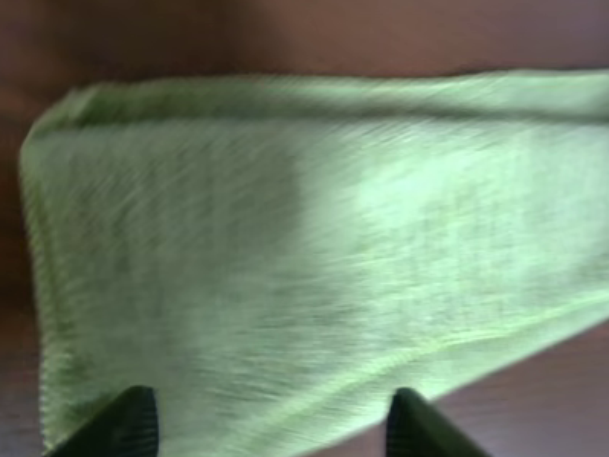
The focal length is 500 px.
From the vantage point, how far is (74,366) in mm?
124

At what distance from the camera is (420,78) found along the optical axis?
0.20m

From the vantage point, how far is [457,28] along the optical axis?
0.688ft

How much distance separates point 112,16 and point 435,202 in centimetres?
13.1

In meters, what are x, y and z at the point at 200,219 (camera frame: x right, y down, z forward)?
(-0.030, -0.003, 0.143)

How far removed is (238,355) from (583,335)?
20.9 centimetres

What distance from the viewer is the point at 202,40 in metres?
0.14

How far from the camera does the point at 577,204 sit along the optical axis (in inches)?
9.76

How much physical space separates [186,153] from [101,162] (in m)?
0.02

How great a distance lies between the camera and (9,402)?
11.6cm

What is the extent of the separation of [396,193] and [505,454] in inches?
5.56

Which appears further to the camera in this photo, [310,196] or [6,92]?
[310,196]

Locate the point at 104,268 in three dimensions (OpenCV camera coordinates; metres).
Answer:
(-0.053, 0.011, 0.128)

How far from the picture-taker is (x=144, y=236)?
0.13 m

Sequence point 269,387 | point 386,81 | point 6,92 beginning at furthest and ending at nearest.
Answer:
point 386,81, point 269,387, point 6,92

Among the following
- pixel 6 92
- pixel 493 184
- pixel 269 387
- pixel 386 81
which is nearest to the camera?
pixel 6 92

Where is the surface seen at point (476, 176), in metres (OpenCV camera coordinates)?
(0.070, -0.021, 0.208)

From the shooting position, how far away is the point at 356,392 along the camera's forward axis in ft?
0.58

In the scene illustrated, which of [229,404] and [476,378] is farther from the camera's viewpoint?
[476,378]

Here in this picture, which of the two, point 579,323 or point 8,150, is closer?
point 8,150

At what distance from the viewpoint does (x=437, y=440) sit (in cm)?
7.2

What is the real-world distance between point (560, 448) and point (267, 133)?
0.750 feet

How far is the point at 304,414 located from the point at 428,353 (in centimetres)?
6.0
